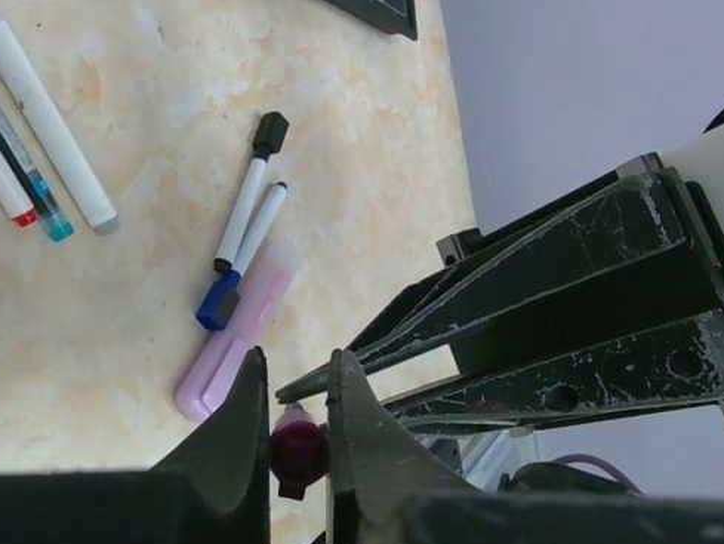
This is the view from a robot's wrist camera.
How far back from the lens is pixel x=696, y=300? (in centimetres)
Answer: Roughly 17.8 centimetres.
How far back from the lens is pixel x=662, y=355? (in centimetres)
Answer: Roughly 17.5 centimetres.
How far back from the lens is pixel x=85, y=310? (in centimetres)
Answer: Roughly 26.5 centimetres.
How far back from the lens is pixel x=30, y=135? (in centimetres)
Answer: Roughly 24.9 centimetres.
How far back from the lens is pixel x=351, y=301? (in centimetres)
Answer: Roughly 44.8 centimetres.
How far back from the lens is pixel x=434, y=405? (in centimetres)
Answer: Roughly 19.0 centimetres.
